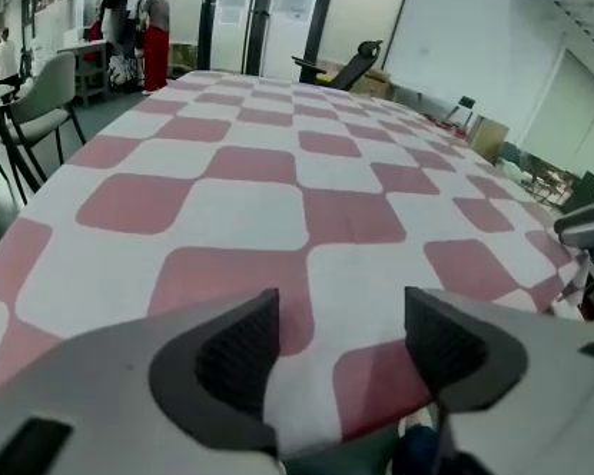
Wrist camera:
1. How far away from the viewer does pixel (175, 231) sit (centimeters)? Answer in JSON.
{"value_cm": 13.1}
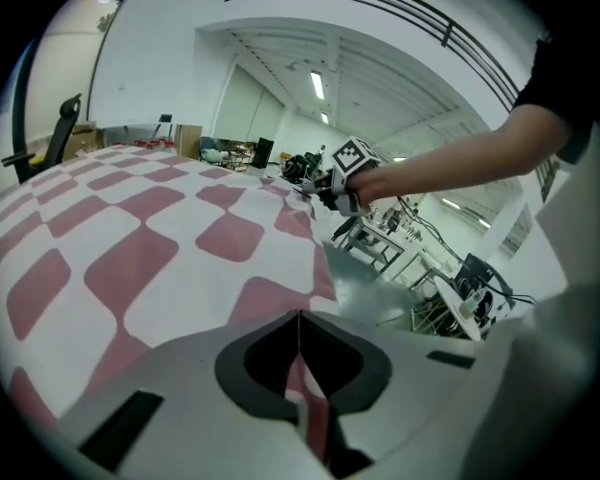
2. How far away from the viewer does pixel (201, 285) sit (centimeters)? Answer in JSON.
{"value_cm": 10.4}
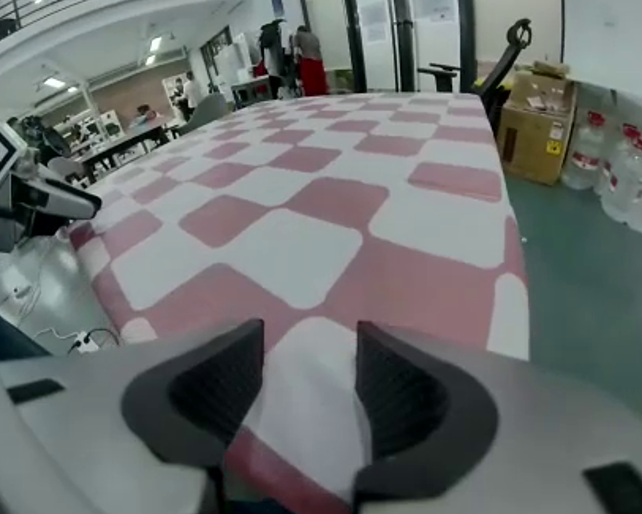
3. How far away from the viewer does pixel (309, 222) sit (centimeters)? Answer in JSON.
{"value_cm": 18.0}
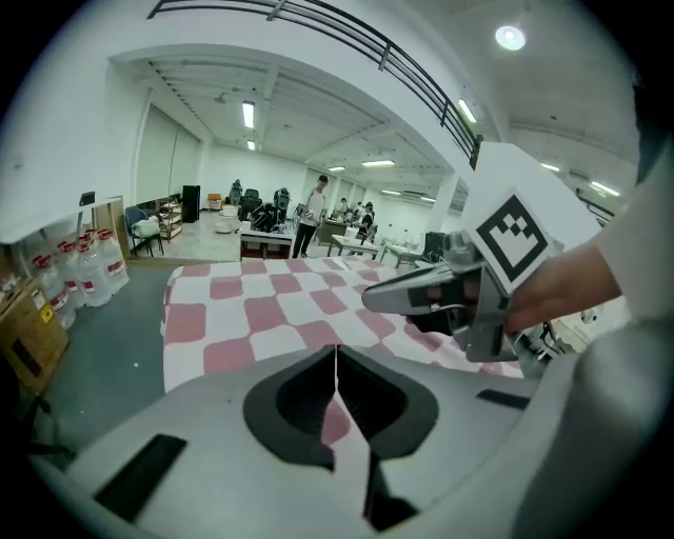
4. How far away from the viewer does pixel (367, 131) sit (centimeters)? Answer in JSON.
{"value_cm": 248.1}
